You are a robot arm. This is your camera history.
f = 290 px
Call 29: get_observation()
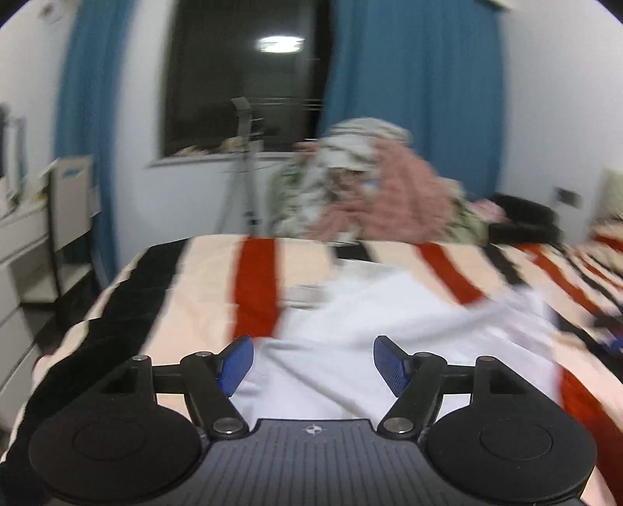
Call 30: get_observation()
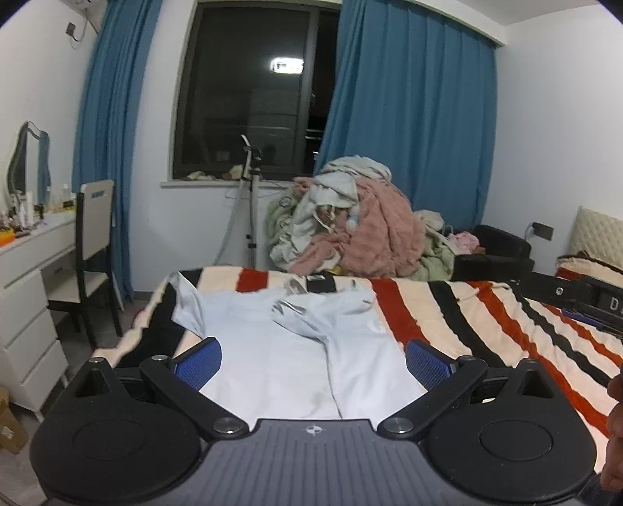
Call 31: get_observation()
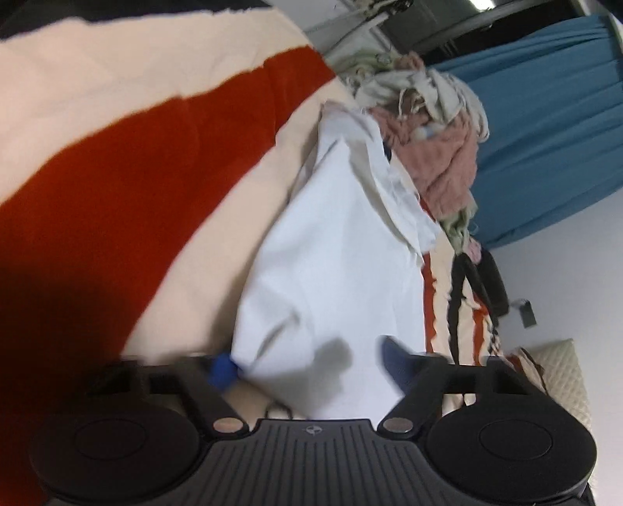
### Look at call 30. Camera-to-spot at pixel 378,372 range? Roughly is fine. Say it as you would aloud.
fifty-two centimetres

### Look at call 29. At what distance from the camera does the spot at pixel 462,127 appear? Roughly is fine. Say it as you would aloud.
one hundred sixty-four centimetres

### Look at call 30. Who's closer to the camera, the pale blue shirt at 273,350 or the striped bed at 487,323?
the pale blue shirt

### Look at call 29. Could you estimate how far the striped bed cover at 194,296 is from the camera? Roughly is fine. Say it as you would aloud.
forty-two centimetres

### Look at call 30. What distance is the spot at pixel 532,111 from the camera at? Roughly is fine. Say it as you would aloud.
one hundred forty centimetres

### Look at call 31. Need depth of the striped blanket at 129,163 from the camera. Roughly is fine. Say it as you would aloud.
twelve centimetres

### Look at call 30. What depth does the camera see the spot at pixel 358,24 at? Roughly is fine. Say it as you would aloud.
one hundred forty-three centimetres

